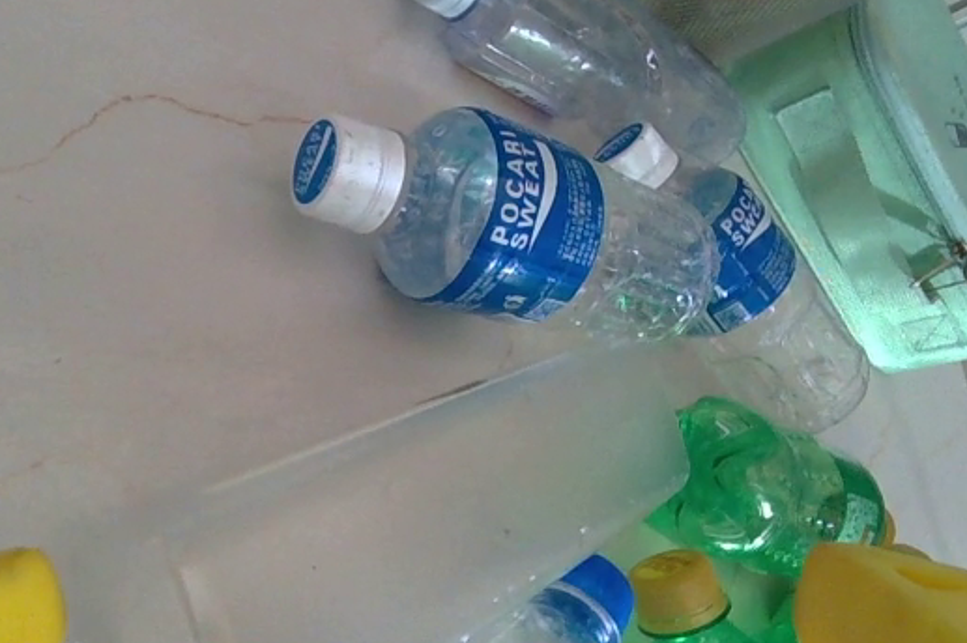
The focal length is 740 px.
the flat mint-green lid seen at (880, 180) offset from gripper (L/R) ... 10 in to the right
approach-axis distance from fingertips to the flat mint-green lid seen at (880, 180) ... 13 in
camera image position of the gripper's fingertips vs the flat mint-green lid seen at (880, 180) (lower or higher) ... lower
